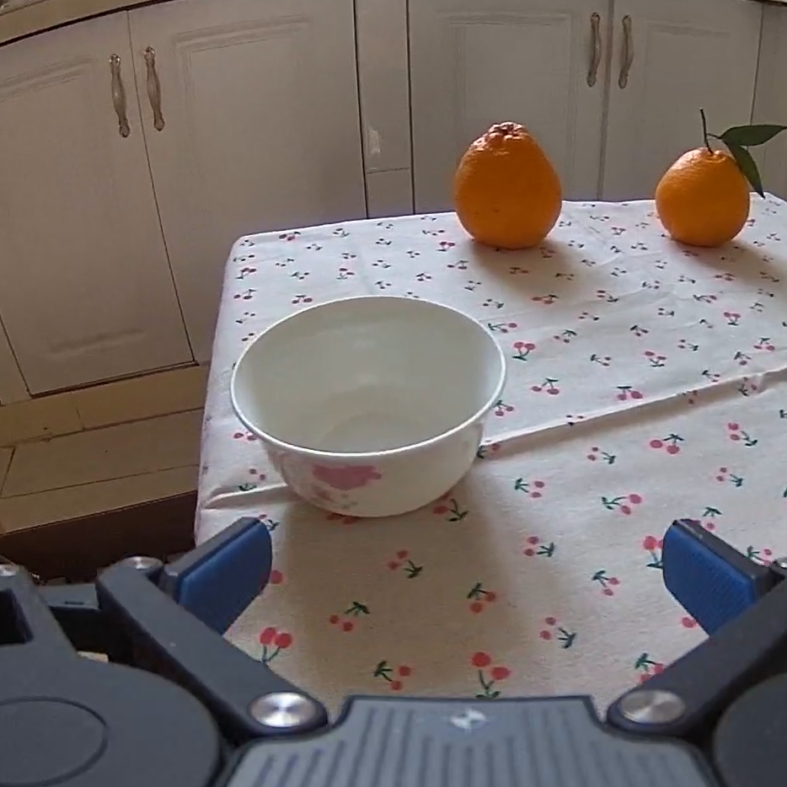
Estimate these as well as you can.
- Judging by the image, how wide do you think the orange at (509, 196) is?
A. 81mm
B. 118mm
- A.
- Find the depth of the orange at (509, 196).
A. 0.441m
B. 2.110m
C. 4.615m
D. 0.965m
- A.
